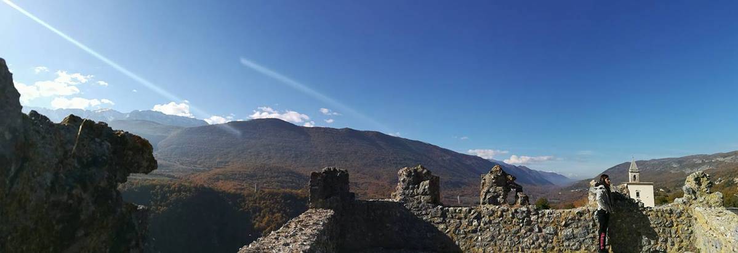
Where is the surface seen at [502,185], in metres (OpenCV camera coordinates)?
(3.74, 1.65, 10.46)

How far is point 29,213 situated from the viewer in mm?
2455

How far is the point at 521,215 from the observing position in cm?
912

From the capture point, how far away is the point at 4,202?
227cm

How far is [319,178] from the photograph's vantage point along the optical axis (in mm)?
9875

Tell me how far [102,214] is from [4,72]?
3.88 feet

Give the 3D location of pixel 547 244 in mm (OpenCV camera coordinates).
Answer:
(4224, 2782, 8852)

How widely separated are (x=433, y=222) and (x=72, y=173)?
329 inches

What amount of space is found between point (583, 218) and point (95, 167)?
9376 millimetres

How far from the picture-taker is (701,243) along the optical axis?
806cm

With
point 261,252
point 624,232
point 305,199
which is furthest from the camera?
point 305,199

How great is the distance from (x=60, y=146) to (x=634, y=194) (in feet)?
153

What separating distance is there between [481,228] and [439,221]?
3.53 feet

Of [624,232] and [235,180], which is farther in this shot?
[235,180]

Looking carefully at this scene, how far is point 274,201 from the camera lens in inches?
1773

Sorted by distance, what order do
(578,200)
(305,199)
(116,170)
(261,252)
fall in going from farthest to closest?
(578,200) > (305,199) > (261,252) > (116,170)

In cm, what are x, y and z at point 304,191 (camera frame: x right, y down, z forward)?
(-944, 953, 5516)

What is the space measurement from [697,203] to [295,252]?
9013 millimetres

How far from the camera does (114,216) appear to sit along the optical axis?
3.01 m

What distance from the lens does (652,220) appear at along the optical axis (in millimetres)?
8570

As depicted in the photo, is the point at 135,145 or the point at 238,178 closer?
the point at 135,145

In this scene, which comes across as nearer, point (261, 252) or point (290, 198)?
point (261, 252)

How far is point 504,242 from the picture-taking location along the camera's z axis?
9141 millimetres
